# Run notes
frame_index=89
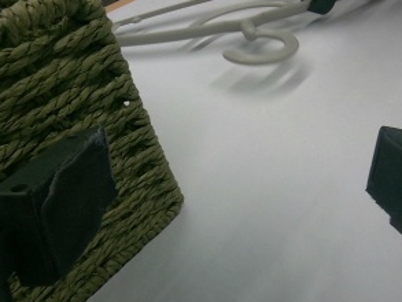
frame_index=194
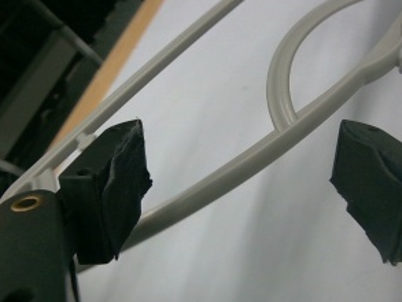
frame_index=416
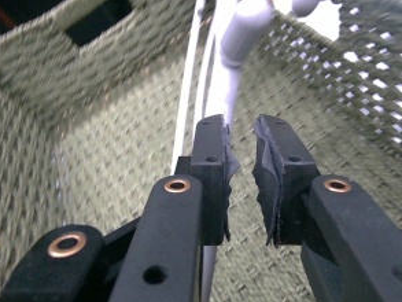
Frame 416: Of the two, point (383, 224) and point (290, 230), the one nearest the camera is point (383, 224).
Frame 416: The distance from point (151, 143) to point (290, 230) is 8.8 inches.
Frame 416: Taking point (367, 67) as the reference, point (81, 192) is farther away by 4.7 inches.
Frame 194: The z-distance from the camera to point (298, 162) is 9.0 inches.
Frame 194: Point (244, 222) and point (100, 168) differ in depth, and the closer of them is point (100, 168).
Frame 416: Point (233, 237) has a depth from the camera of 8.4 inches.
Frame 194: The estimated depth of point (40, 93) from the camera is 63.9 inches.
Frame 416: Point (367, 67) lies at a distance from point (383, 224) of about 5.7 inches.
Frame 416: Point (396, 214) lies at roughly 7.1 inches from the camera.
